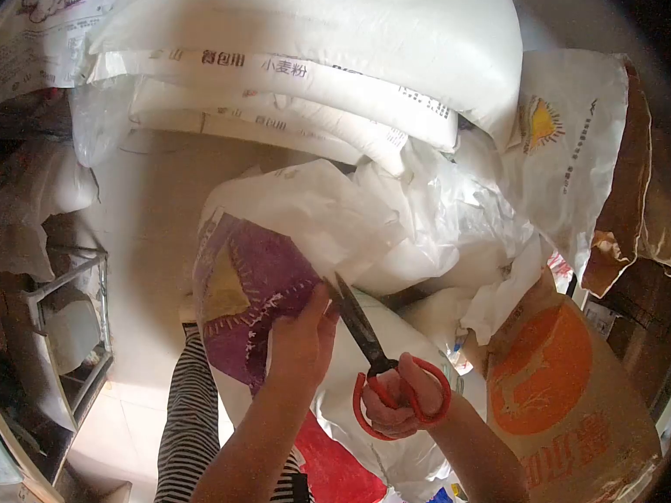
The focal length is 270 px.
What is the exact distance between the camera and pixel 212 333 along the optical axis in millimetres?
352

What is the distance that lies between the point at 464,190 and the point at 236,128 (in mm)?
542

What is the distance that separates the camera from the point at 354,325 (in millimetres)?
261

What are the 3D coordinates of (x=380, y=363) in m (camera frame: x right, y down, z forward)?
(0.049, 0.113, 0.255)

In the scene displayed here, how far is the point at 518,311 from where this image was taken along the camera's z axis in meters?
0.508

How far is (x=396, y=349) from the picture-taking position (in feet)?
1.531

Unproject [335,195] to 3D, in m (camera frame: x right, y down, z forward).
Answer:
(0.001, -0.068, 0.319)

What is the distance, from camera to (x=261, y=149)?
74.9cm

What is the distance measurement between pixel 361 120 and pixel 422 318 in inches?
23.07

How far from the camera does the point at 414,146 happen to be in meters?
0.547

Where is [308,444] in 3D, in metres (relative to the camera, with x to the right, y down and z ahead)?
(-0.066, 0.565, 0.640)

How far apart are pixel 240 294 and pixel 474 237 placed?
1.766 ft

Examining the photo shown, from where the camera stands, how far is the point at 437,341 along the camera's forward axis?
0.703 m

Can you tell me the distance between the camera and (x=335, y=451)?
1.897ft

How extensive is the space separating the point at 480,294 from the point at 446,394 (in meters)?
0.412

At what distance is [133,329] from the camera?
0.784 metres

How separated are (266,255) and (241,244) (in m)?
0.045
